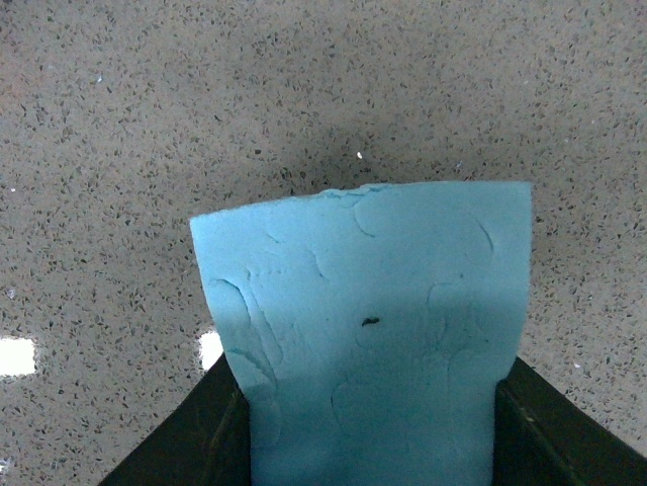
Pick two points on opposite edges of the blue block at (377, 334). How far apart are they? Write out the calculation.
True span ≈ 5.3 cm
Endpoints: (219, 334), (521, 334)
Span in the image = 521 − 219 = 302 px
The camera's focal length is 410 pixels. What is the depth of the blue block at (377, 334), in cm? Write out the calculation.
Depth = focal length × true span / span in the image = 410 × 5.3 / 302 = 7.2 cm
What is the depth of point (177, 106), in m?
0.20
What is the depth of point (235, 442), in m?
0.06
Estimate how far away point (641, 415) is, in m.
0.20
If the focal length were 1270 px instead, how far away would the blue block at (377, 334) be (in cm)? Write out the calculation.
Depth = focal length × true span / span in the image = 1270 × 5.3 / 302 = 22.3 cm
